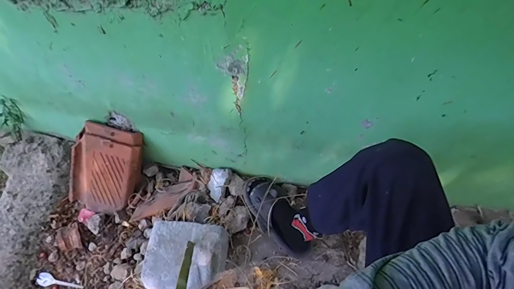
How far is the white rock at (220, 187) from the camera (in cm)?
101.6
